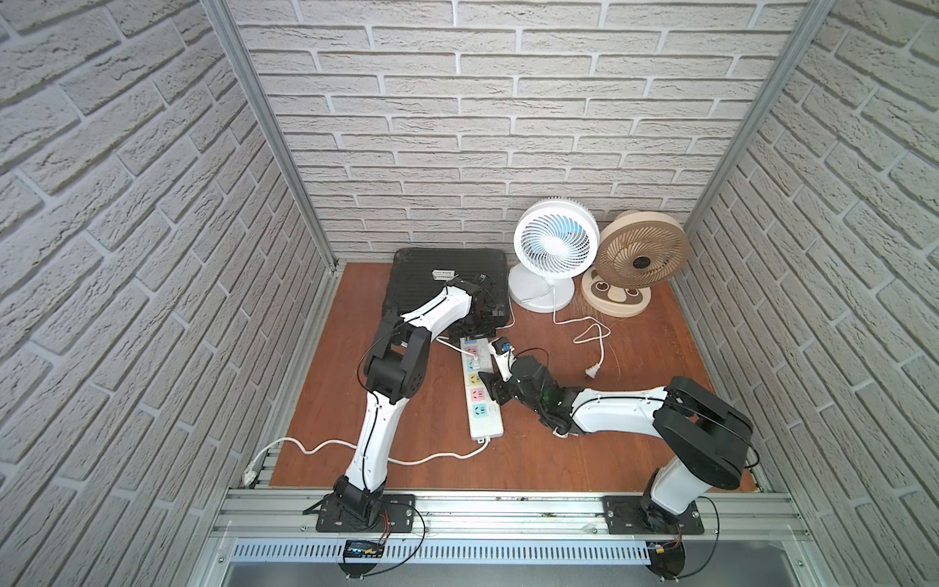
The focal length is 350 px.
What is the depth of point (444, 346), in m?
0.872
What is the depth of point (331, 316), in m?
1.091
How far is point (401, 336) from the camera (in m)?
0.635
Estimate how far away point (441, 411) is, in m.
0.905
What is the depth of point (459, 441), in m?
0.855
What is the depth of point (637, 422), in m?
0.530
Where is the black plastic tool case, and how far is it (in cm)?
(415, 274), 108.8 cm
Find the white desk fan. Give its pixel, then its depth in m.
(554, 247), 0.937 m
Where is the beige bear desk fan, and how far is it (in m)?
(638, 252), 0.920 m
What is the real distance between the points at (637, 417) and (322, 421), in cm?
74.1
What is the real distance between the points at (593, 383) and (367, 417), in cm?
60.1
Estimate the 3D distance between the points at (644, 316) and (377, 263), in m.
0.892
